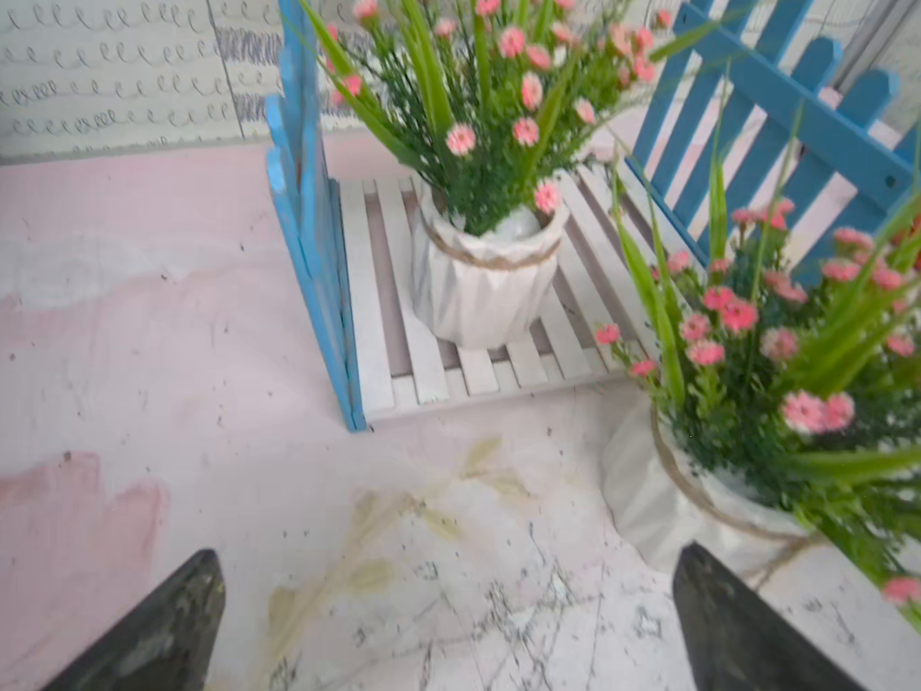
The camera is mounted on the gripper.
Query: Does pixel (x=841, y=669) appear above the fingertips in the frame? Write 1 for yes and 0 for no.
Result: 0
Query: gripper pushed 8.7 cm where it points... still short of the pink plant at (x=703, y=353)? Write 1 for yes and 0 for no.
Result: 0
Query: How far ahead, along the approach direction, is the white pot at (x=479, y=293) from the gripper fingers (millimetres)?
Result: 173 mm
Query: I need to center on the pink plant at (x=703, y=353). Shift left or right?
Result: Right
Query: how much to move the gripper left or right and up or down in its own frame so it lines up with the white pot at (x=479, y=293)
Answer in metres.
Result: 0.016 m to the right, 0.020 m down
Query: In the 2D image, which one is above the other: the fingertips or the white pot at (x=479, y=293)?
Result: The white pot at (x=479, y=293)
